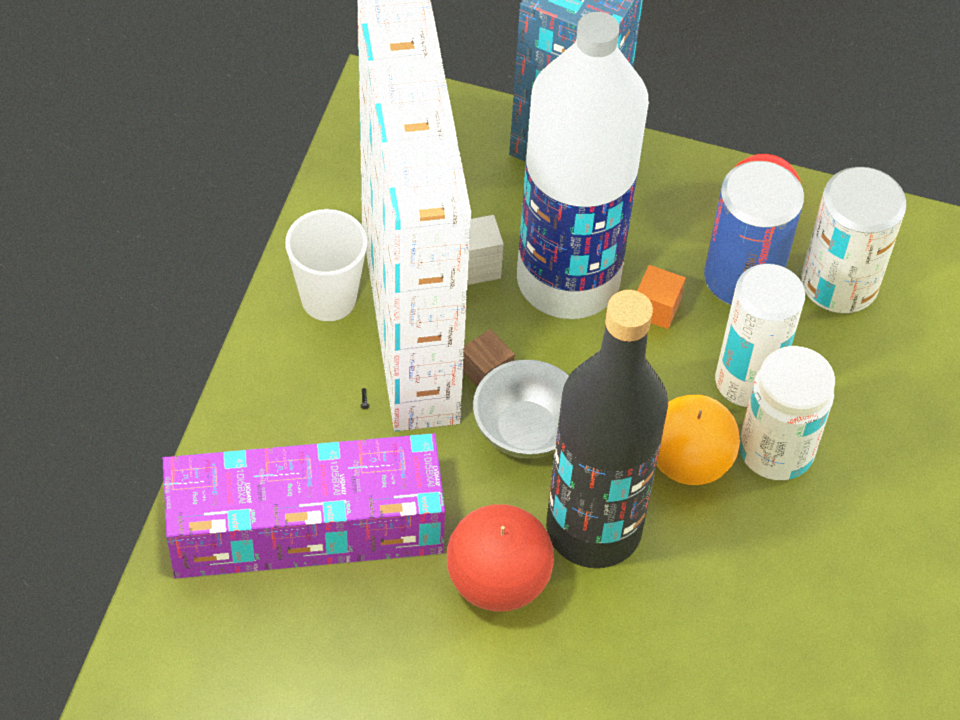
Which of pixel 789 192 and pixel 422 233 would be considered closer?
pixel 422 233

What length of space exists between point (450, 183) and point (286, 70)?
161.0cm

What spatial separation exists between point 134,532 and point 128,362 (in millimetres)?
252

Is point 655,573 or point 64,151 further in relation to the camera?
point 64,151

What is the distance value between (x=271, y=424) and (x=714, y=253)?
389 millimetres

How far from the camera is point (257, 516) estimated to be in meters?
1.59

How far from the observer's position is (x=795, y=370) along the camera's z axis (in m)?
1.63

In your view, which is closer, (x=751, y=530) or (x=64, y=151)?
(x=751, y=530)

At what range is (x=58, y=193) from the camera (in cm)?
292.8

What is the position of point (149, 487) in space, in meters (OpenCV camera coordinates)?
(-0.414, 0.160, 2.683)

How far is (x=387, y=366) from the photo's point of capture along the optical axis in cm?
171.1

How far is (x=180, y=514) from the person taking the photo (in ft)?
5.22

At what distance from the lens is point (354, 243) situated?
5.732 ft

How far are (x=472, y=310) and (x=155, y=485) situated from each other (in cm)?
100.4

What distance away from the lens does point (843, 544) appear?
5.500 feet

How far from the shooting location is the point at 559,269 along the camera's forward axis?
1.73 meters

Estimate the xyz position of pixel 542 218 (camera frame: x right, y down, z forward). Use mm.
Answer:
(49, -112, 1687)
